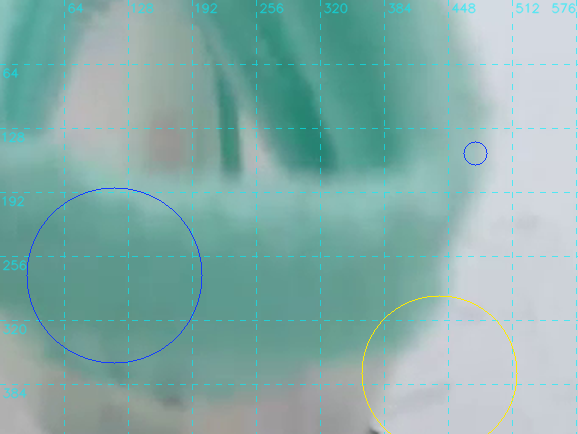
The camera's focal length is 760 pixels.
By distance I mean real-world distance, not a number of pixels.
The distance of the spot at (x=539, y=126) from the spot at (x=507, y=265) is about 6.9 centimetres.
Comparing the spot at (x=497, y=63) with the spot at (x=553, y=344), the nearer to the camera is the spot at (x=553, y=344).
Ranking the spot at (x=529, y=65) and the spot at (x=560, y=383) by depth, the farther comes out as the spot at (x=529, y=65).
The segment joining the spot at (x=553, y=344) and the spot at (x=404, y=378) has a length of 4.9 centimetres.
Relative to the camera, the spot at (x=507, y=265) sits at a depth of 27.7 centimetres.
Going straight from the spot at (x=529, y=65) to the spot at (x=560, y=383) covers 14.9 centimetres.
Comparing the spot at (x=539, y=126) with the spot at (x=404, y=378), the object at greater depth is the spot at (x=539, y=126).
